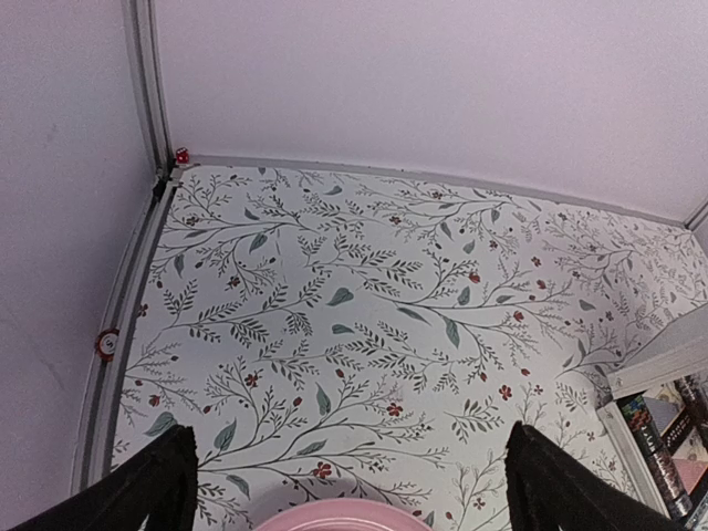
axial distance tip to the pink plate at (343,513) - 8.3 cm
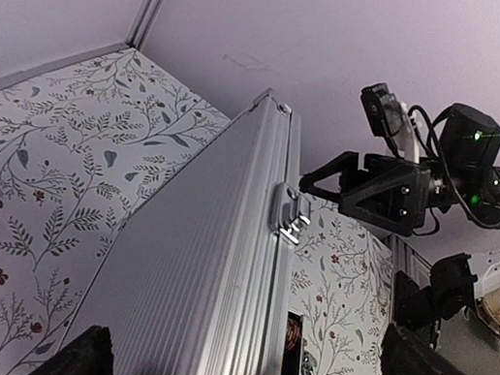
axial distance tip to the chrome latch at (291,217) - 5.2 cm
